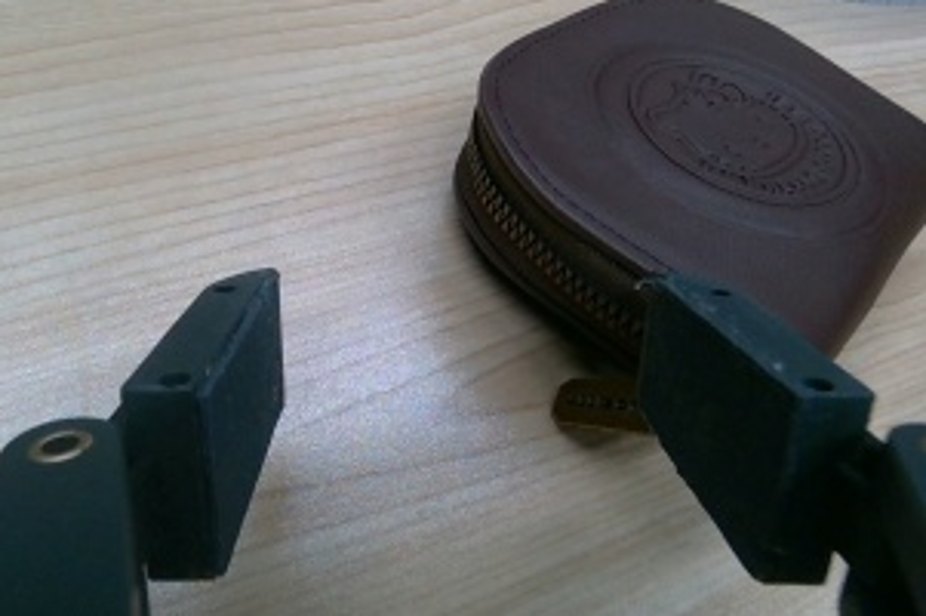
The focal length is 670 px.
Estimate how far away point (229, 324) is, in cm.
8.1
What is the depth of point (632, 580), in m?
0.113
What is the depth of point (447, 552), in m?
0.111
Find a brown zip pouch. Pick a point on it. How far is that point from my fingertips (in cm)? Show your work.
Where the fingertips would meet: pixel (457, 325), depth ≈ 11.4 cm
Brown zip pouch: pixel (684, 149), depth ≈ 13.0 cm
Ahead = object depth − fingertip depth = 13.0 − 11.4 = 1.6 cm
Right of the fingertips ≈ 4.6 cm
Down from the fingertips ≈ -3.3 cm
Total distance = √(ahead² + right² + down²) = √(1.6² + 4.6² + (-3.3)²) = 5.9 cm
